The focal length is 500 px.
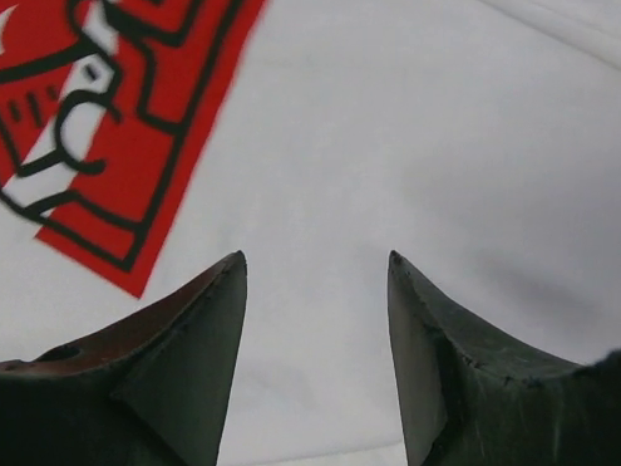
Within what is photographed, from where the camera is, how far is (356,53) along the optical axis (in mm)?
214

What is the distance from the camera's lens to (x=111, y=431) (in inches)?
2.51

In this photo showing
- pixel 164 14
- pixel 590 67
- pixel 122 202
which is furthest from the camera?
pixel 122 202

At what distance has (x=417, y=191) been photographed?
22.4 centimetres

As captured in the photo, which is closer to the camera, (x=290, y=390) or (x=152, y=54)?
(x=152, y=54)

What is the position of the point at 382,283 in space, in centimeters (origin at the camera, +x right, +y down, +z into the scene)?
(3.5, 2.4, 23.9)

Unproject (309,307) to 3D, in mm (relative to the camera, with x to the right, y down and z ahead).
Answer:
(0, 37, 251)

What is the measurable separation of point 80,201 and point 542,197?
229 millimetres

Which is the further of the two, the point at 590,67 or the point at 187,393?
the point at 590,67

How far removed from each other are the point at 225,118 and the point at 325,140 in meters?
0.050

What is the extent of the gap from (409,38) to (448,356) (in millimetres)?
168

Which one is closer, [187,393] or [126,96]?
[187,393]

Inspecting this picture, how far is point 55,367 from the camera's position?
6.8 cm

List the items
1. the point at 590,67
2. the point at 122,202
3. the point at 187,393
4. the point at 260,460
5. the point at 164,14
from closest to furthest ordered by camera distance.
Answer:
1. the point at 187,393
2. the point at 590,67
3. the point at 164,14
4. the point at 122,202
5. the point at 260,460

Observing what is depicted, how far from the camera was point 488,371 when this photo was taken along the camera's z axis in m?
0.064

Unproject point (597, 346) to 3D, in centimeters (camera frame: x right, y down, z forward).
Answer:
(13.2, 5.2, 22.2)

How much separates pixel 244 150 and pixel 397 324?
0.458ft

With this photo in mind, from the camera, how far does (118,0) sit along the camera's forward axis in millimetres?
231

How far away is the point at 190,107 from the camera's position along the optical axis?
0.237 m

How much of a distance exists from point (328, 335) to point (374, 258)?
4.9 centimetres

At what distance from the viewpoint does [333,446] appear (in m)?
0.271

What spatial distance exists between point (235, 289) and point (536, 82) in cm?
15.4

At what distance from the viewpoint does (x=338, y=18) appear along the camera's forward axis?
0.211m
